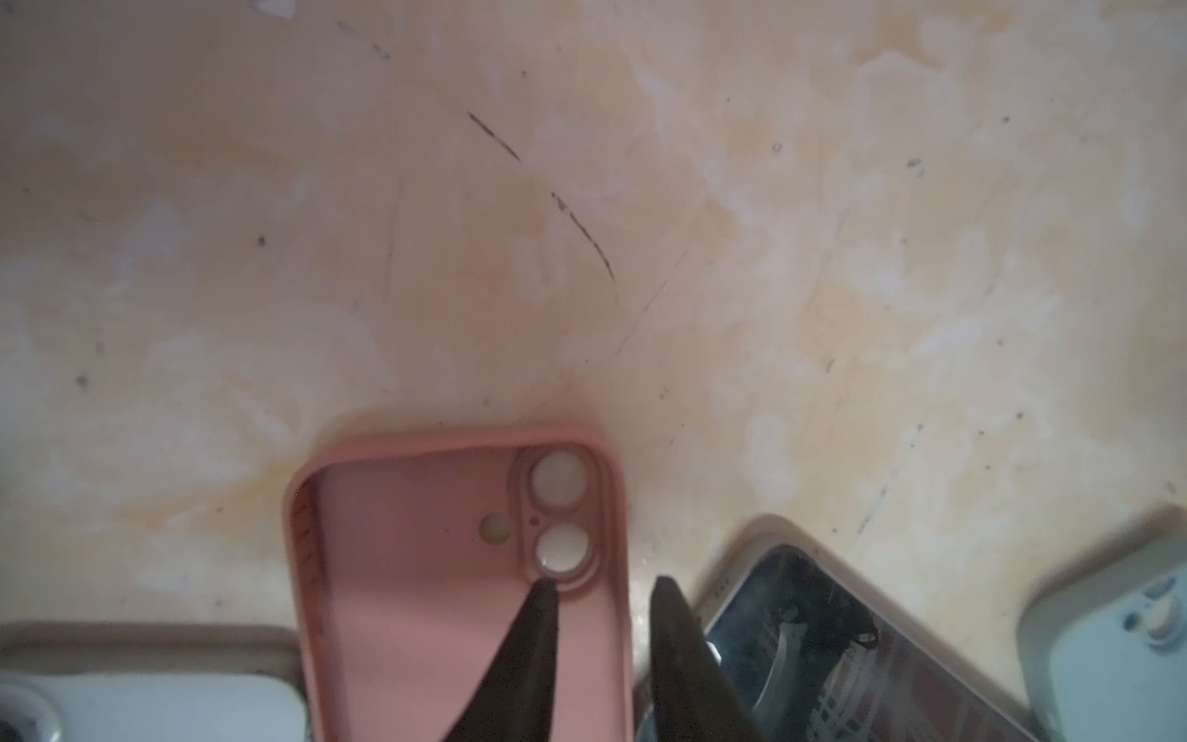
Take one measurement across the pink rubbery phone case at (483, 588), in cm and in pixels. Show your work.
Actual span ≈ 8.0 cm
Edges: (295, 597), (626, 582)
Apparent span = √((626 − 295)² + (597 − 582)²) = 331 px
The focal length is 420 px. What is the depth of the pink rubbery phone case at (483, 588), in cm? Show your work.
Distance from the camera = focal length × actual span ÷ apparent span = 420 × 8.0 ÷ 331 = 10.2 cm
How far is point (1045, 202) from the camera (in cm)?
12.4
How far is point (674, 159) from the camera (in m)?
0.104
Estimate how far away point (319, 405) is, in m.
0.097
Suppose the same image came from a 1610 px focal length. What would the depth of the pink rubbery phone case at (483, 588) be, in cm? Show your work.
Distance from the camera = focal length × actual span ÷ apparent span = 1610 × 8.0 ÷ 331 = 38.9 cm
